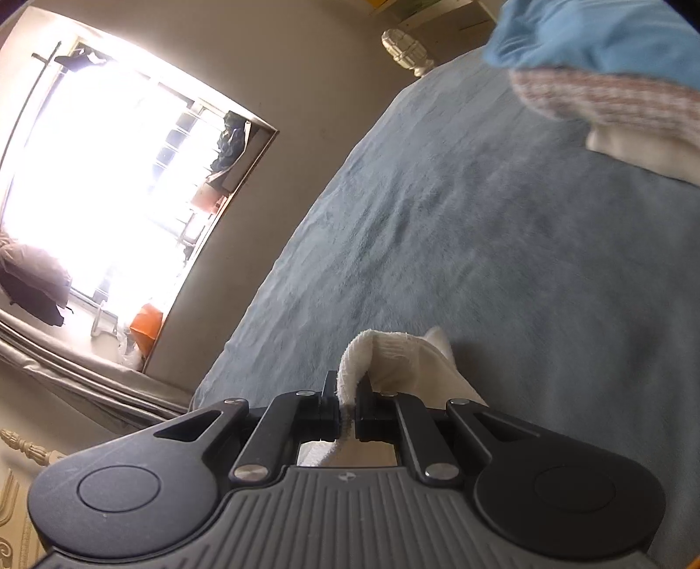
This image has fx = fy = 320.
[request] Can you tell how far point 362,93 is from the camera? Use meters. Digits only.
[reply] 1.172
[request] What's the camera depth reading for point 288,406? Use meters. Digits only.
[reply] 0.090
[request] Does point 201,360 appear deeper in the image than point 283,206? Reply YES or NO.
[reply] YES
[request] If you stretched a string from point 99,233 straight to point 513,256, how long would it be? Use meters. Digits only.
[reply] 2.348
[request] What's the depth of point 222,43 in this frame? Use meters. Digits only.
[reply] 0.958
